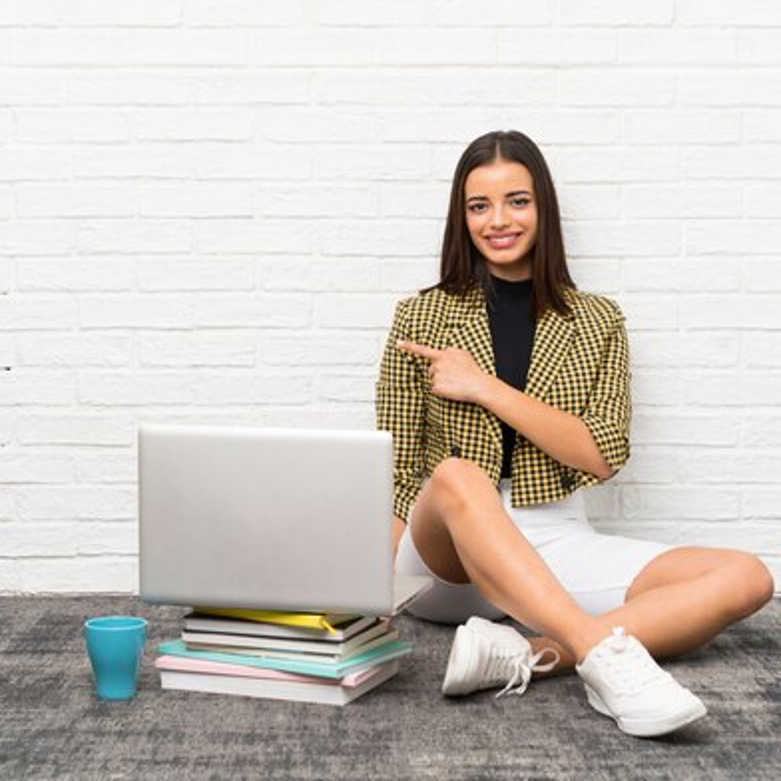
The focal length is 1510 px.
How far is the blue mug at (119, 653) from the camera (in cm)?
236.5
